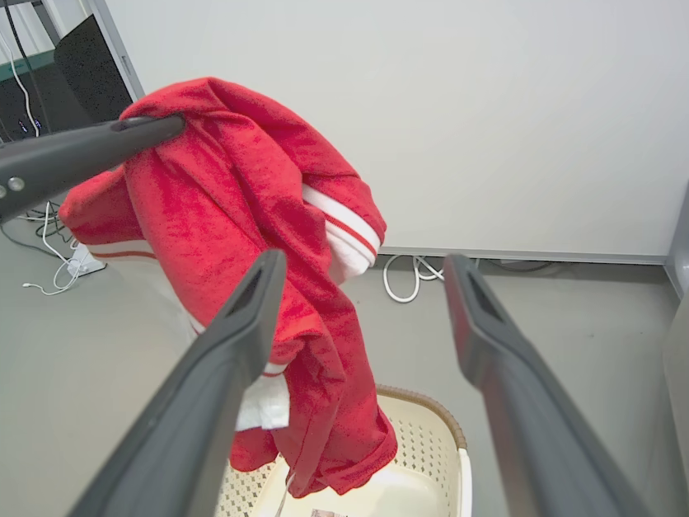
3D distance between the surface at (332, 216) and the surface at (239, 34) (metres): 0.587
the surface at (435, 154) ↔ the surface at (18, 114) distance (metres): 1.580
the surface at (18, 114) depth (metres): 1.449
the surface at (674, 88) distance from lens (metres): 0.498
